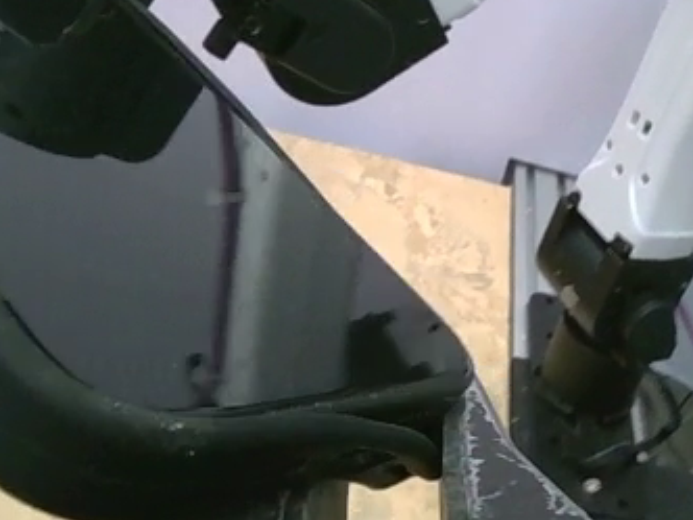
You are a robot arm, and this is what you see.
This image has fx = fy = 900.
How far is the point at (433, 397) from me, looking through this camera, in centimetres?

About 11.6 cm

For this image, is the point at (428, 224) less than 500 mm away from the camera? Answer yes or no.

No

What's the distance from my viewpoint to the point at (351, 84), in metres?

About 0.322 m

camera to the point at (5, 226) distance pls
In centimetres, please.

About 9.8 cm

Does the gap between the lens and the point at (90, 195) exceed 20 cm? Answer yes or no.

No

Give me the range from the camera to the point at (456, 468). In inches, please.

About 4.0 in

